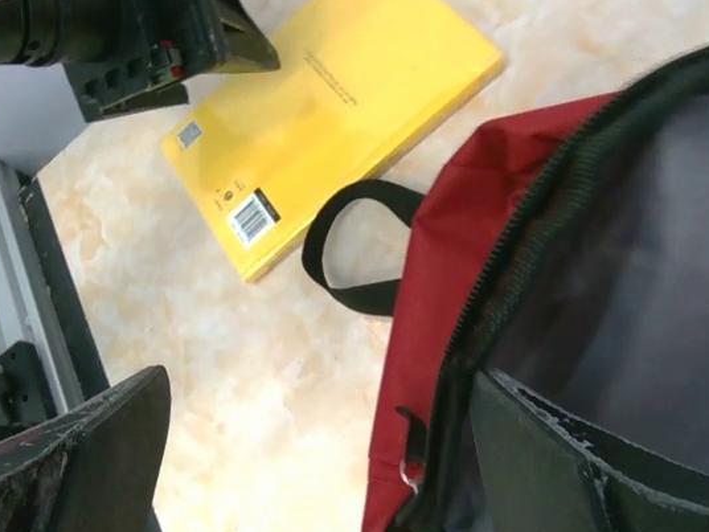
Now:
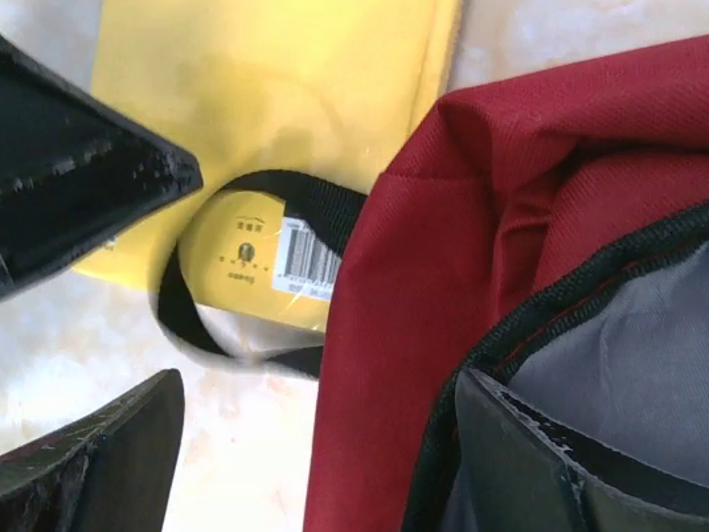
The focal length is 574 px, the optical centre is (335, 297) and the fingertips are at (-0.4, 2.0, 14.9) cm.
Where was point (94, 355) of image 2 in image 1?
[244, 305]
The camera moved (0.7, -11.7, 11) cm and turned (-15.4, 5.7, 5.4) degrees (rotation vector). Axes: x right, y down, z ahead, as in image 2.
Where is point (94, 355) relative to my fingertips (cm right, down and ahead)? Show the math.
Same point in image 1: (244, 305)
Lens distortion: small
With the camera's turn undone = (244, 305) rotated by (15.4, -5.7, -5.4) degrees = (174, 158)
Disparity in y = 158 - 355 = -197 px
Pixels from centre = 158 - 297 = -139 px
Depth = (focal length * move down - pixels from centre * move ahead) / disparity = (574 * (-11.7) - (-139) * 11) / (-197) = (-6715.8 - (-1529)) / (-197) = -5186.8 / (-197) = 26.3 cm
Right of the camera = (x - centre x) * depth / focal length = (94 - 335) * 26.3 / 574 = -11.0 cm
Down from the camera = (y - centre y) * depth / focal length = (355 - 297) * 26.3 / 574 = 2.7 cm
From the fingertips = (right, down, depth) - fingertips = (-11.0, 2.7, 26.3) - (-0.4, 2.0, 14.9) = (-10.6, 0.7, 11.4) cm
Between the fingers? no
